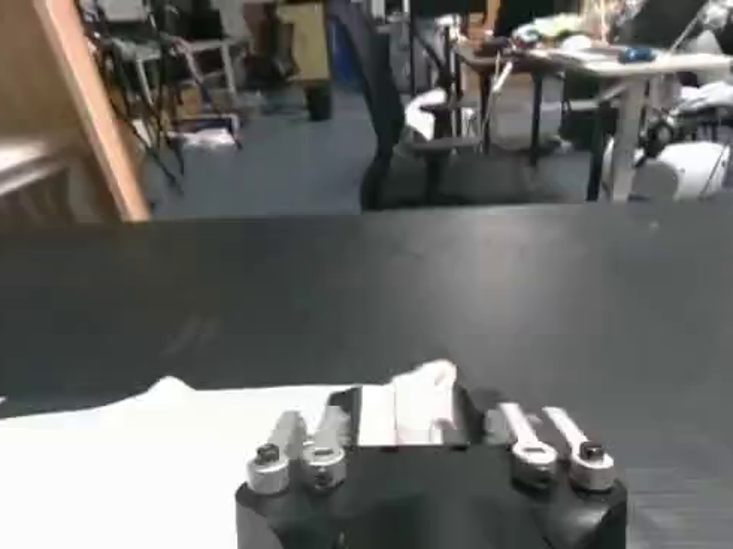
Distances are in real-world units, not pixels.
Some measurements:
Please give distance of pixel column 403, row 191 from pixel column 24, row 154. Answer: 36.4 inches
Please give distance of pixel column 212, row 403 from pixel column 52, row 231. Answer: 15.4 inches
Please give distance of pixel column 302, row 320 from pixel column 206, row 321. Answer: 2.7 inches
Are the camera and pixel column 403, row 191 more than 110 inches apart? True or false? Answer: false
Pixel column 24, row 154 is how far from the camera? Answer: 39.1 inches
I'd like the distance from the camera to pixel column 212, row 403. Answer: 10.7 inches
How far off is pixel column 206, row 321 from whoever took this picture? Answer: 13.7 inches
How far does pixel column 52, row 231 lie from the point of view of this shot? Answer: 21.3 inches
